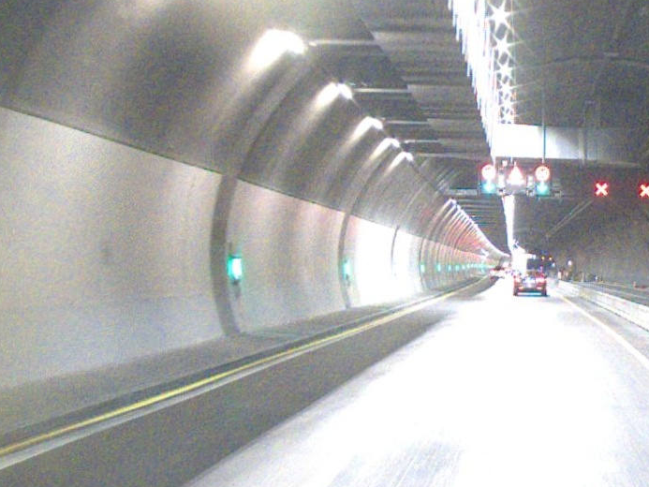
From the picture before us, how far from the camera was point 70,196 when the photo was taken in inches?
809

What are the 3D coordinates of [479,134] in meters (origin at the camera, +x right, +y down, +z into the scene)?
(4.67, -3.16, 45.60)

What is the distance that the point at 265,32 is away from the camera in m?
25.7

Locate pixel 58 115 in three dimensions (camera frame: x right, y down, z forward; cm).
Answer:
(-320, -148, 1925)

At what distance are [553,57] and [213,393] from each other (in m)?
31.8

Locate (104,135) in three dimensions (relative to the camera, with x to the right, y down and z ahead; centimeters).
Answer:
(-295, -140, 2137)

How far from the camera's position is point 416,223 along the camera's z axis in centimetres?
7913

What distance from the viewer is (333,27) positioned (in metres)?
29.5

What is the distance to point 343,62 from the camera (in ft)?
108

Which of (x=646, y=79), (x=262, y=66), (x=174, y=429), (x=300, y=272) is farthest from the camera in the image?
(x=646, y=79)

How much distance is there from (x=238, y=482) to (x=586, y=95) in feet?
166

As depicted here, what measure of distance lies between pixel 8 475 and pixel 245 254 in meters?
21.8

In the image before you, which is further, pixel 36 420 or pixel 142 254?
pixel 142 254

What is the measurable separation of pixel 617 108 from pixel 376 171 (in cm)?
1116

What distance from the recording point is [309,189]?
132ft

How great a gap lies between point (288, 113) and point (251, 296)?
390cm

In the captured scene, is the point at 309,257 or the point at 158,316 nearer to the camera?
the point at 158,316

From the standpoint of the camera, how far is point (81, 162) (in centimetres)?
2070

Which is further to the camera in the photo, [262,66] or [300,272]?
[300,272]

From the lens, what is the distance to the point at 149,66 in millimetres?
21770

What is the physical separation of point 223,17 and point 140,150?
7.47 feet

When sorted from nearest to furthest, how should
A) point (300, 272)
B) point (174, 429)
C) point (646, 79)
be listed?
point (174, 429) → point (300, 272) → point (646, 79)

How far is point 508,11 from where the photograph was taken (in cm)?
3806
